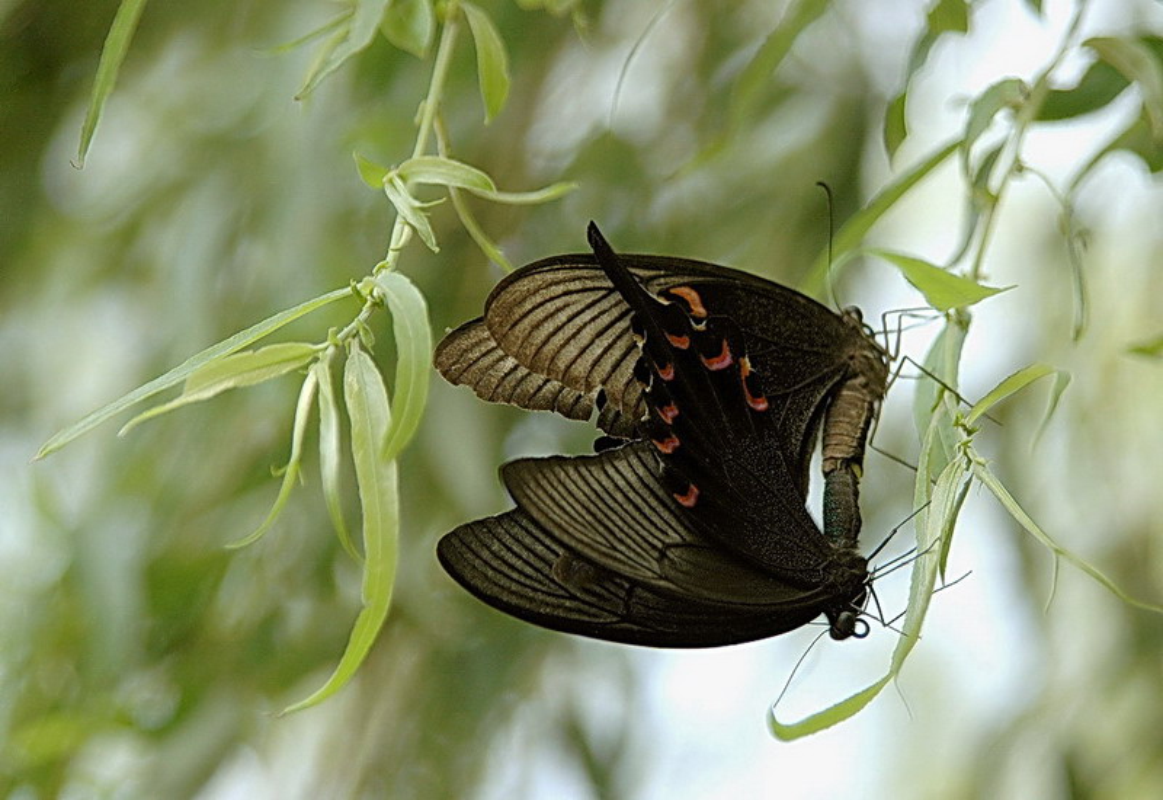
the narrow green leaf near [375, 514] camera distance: 27.5 centimeters.
